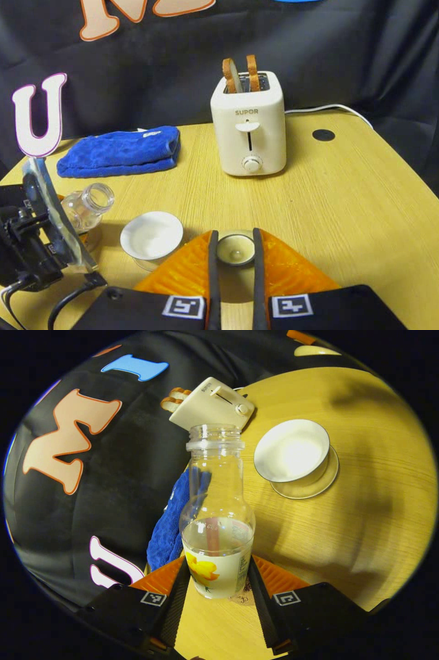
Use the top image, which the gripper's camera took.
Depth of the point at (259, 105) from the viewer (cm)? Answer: 33.8 centimetres
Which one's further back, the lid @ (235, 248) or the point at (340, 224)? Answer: the point at (340, 224)
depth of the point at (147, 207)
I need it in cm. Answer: 40.5 centimetres
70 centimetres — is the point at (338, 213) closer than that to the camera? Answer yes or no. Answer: yes
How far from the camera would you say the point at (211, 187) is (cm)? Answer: 43.0 centimetres
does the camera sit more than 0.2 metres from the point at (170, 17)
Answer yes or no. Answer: yes
